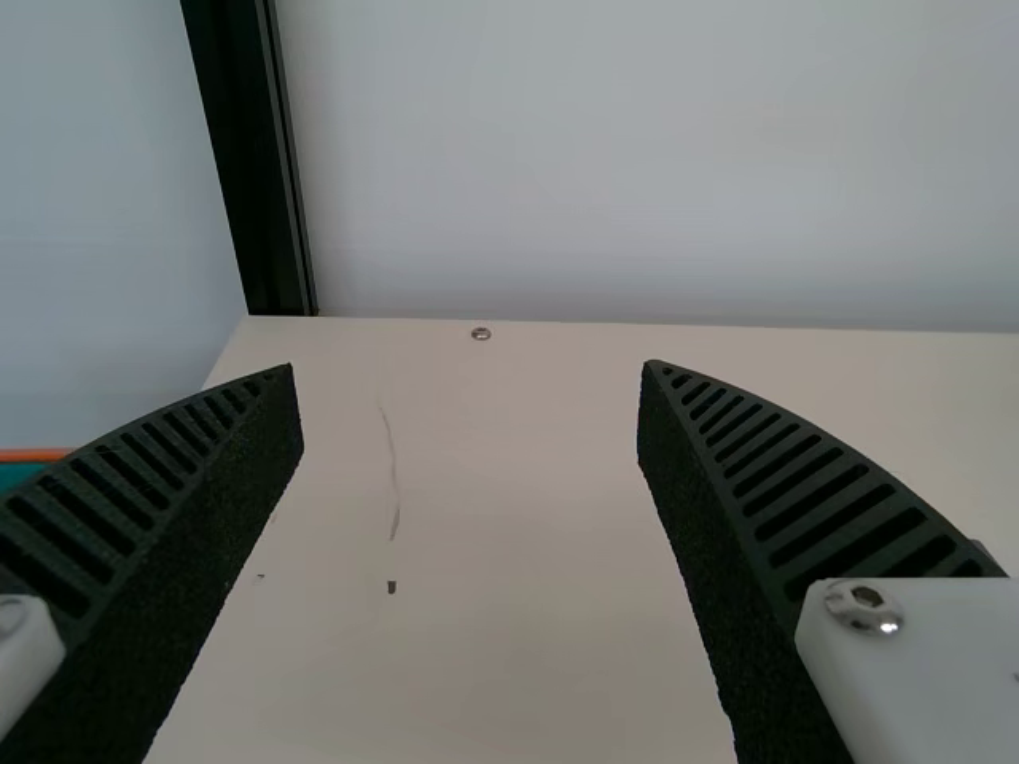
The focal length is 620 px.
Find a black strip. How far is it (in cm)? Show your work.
Location: (234, 35)
Edges: (216, 162), (293, 150)
Apparent span = √((293 - 216)² + (162 - 150)²) = 78 px
Physical span ≈ 4.8 cm
Distance = focal length × physical span / apparent span = 620 × 4.8 / 78 = 38.2 cm
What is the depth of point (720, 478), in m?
0.095
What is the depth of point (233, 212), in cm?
40.4
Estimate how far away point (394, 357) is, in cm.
41.6
